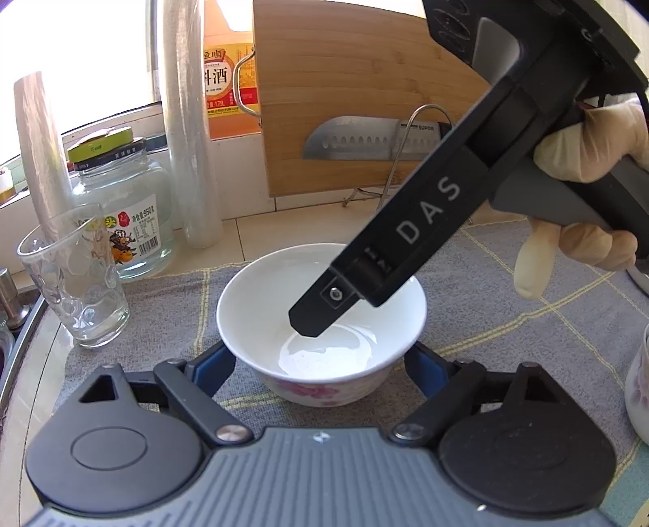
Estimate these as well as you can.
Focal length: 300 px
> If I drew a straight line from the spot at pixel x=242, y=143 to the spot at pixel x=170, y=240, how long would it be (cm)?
My estimate is 14.4 cm.
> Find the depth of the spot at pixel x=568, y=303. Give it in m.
Close to 0.223 m.
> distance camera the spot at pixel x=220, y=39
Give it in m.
It's about 0.263 m away.
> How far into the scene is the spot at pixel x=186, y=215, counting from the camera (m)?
Close to 0.297 m.
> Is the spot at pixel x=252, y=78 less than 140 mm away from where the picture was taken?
no
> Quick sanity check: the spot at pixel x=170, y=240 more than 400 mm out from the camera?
no
